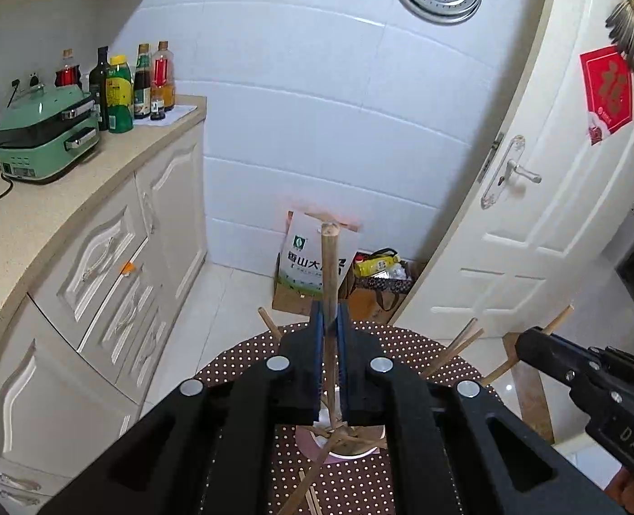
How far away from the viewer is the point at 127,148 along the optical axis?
0.547 metres

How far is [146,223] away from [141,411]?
0.680 metres

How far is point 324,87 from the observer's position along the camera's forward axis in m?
0.749

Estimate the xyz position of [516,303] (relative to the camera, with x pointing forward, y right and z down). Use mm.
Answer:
(1113, 979, 247)

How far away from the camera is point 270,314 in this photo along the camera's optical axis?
1.228m

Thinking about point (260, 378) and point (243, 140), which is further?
point (243, 140)

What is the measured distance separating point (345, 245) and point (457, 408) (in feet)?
3.009

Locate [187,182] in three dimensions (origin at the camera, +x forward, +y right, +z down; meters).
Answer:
(0.884, -0.458, -0.258)

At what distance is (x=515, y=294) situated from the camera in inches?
41.58

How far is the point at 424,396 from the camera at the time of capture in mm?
63

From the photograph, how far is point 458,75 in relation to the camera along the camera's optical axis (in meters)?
0.654

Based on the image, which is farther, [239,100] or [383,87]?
[239,100]

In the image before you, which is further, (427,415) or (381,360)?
(381,360)

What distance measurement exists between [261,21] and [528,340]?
944mm

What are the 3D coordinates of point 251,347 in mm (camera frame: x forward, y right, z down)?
(383, -96, 131)

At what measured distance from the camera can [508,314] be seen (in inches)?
46.56

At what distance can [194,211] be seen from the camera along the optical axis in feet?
3.371

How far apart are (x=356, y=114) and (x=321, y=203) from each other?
1.205 feet

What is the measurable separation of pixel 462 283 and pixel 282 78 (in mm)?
971

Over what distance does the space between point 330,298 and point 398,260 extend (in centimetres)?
113.3

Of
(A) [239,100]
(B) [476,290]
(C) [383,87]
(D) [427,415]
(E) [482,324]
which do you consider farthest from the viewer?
(E) [482,324]

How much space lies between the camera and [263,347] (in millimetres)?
388

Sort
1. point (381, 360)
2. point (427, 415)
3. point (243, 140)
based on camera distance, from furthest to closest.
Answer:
1. point (243, 140)
2. point (381, 360)
3. point (427, 415)
